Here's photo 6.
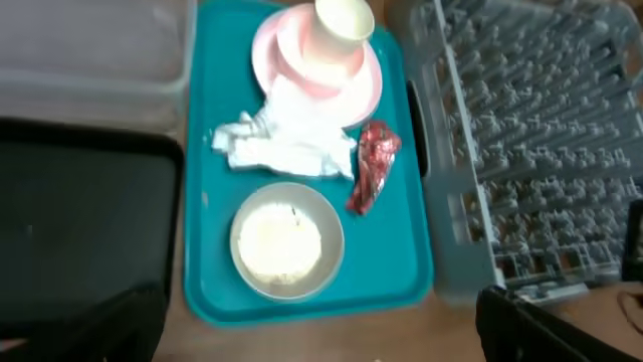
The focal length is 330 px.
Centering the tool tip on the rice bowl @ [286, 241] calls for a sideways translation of 4.1 centimeters to the left.
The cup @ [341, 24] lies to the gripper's right.
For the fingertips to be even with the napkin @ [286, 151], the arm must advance 29.3 centimeters.
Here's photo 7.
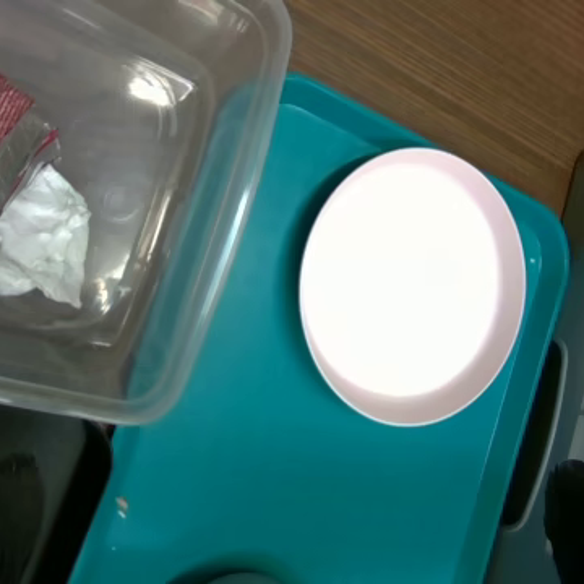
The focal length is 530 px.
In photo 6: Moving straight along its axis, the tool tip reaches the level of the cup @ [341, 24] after 35.0 centimeters.
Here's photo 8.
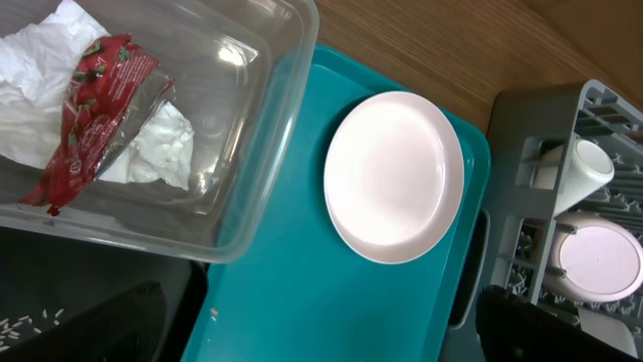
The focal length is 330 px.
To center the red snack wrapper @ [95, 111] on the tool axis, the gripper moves 14.1 centimeters to the left and 2.3 centimeters up.
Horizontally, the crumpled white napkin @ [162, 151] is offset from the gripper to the left.
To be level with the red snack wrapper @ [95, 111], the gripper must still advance 12.9 centimeters.
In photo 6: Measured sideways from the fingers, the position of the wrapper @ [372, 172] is 6.2 centimeters to the right.
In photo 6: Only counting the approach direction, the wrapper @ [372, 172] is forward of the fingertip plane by 30.6 centimeters.
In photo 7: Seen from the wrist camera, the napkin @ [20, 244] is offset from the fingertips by 12.7 centimeters to the left.
